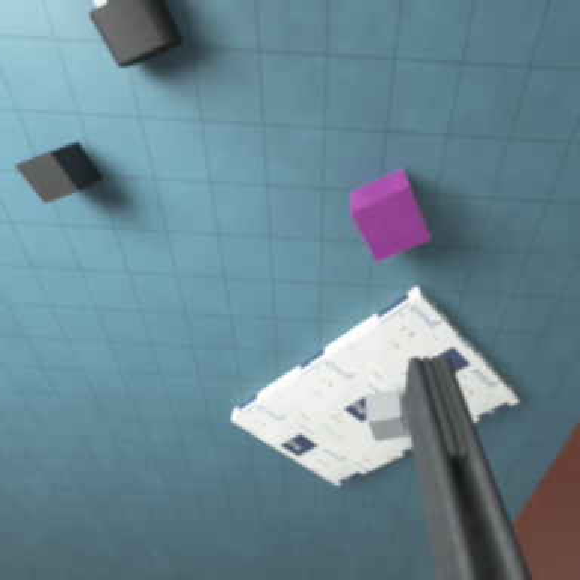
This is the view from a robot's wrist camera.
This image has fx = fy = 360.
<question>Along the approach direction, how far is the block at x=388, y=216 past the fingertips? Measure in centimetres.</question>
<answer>~13.4 cm</answer>
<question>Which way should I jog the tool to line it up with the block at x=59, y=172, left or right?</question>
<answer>left</answer>
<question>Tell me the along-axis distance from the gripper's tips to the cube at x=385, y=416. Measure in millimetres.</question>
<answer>~131 mm</answer>
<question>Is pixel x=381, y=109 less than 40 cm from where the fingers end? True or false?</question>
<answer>true</answer>
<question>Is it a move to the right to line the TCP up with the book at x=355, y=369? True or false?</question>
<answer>false</answer>
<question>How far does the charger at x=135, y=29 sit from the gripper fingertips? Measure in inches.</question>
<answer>~9.0 in</answer>
